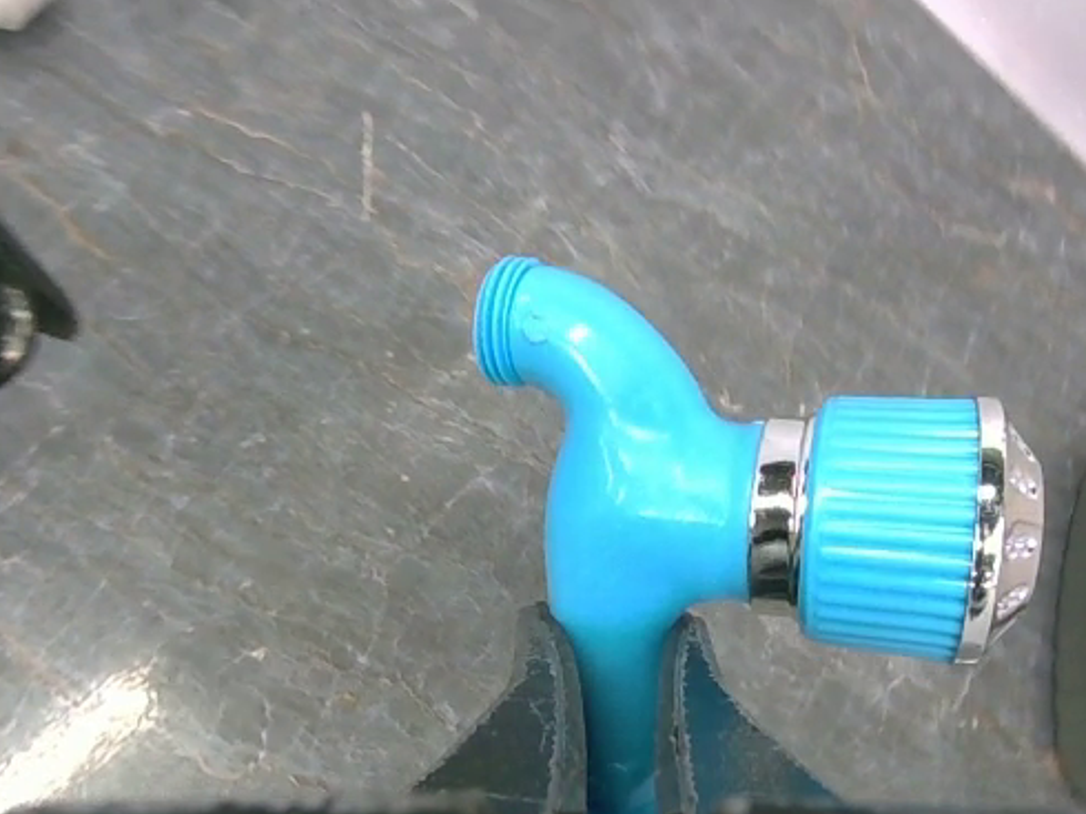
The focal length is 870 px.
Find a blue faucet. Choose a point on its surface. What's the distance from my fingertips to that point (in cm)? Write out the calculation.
Where the fingertips would meet: pixel (630, 638), depth ≈ 14.9 cm
Blue faucet: pixel (883, 520), depth ≈ 10.9 cm
Forward = object depth − fingertip depth = 10.9 − 14.9 = -4.0 cm
Right of the fingertips ≈ 3.2 cm
Down from the fingertips ≈ -2.0 cm
Straight-line distance = √(forward² + right² + down²) = √((-4.0)² + 3.2² + (-2.0)²) = 5.5 cm
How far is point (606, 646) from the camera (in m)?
0.129
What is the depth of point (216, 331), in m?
0.390
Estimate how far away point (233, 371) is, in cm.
38.6
